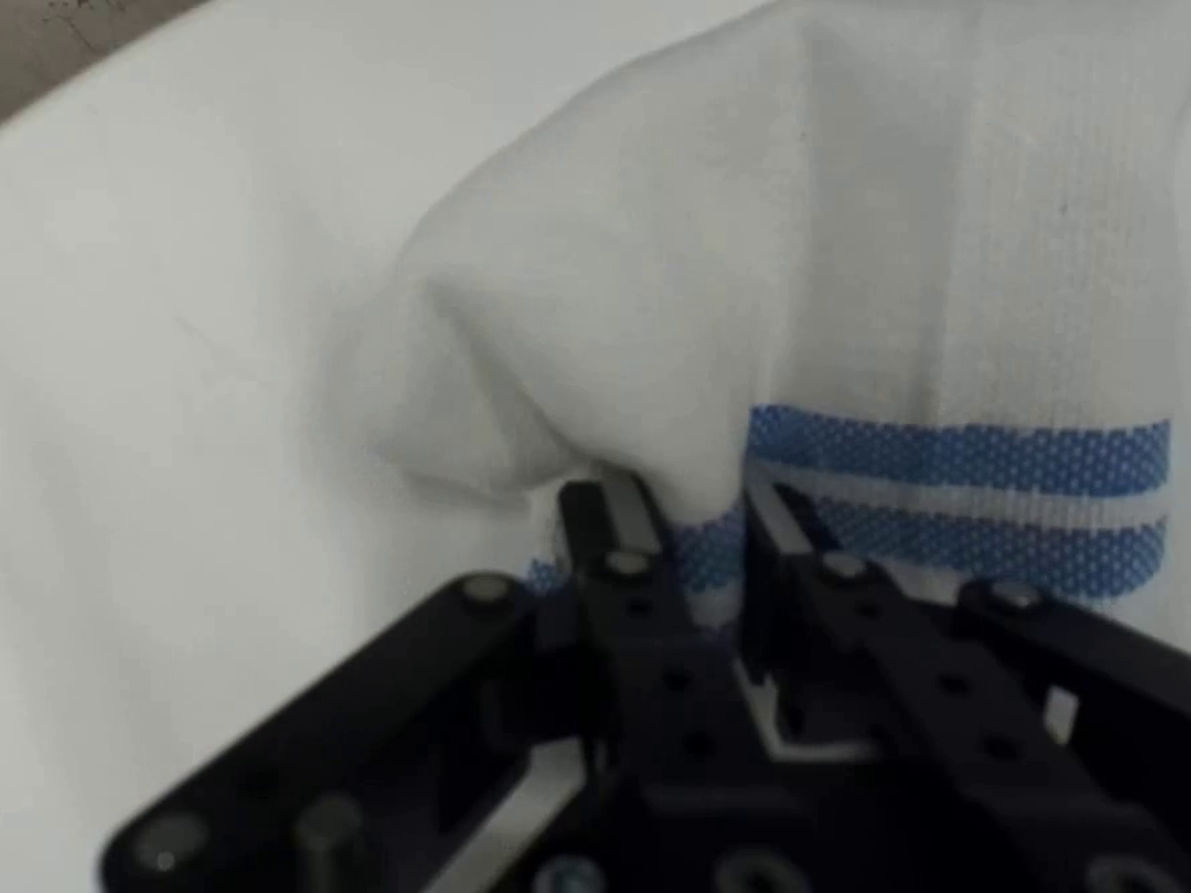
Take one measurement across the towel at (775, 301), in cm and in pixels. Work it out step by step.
True size ≈ 12.4 cm
Edges: (356, 329), (1178, 275)
Size in the image = √((1178 − 356)² + (329 − 275)²) = 824 px
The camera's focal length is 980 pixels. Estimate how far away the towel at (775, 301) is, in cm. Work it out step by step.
Depth = focal length × true size ÷ size in the image = 980 × 12.4 ÷ 824 = 14.7 cm
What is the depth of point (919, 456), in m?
0.152
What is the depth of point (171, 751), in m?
0.216
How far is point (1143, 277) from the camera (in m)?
0.138
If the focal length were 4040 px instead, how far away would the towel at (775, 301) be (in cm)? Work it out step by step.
Depth = focal length × true size ÷ size in the image = 4040 × 12.4 ÷ 824 = 60.8 cm
